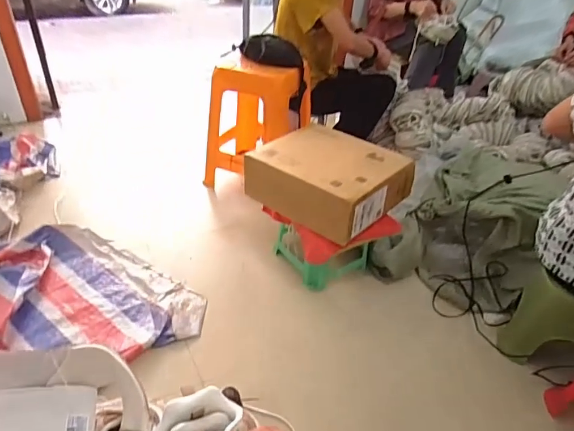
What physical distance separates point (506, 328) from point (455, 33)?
6.471 feet

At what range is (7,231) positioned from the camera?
1.443 m

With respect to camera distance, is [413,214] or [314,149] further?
[413,214]

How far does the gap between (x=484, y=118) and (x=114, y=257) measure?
1853 mm

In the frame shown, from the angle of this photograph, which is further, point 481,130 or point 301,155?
point 481,130

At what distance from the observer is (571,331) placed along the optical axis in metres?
1.000

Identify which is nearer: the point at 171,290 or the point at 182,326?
the point at 182,326

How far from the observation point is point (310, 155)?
4.148 ft

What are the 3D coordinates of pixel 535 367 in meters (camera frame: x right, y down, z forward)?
(0.635, 0.394, 1.079)

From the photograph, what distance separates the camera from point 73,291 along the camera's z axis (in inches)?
48.55

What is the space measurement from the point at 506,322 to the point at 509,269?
7.34 inches

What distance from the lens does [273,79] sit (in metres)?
1.616

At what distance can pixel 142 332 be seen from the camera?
110.8 cm

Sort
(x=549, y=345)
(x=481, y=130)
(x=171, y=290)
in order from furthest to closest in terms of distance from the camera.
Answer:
(x=481, y=130), (x=171, y=290), (x=549, y=345)

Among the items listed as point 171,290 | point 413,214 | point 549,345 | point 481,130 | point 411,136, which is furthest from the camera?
point 481,130

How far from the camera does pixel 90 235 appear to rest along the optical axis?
1451mm

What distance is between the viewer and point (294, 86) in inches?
65.10

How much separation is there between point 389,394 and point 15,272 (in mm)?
1160

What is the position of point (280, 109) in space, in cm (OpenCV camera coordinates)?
(-3.0, -39.6, 165.8)

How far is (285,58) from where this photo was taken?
1.619m

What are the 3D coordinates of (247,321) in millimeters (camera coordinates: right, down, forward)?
(-115, 307, 1167)

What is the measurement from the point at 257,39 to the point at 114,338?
1.212 meters

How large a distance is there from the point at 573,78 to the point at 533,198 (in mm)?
990
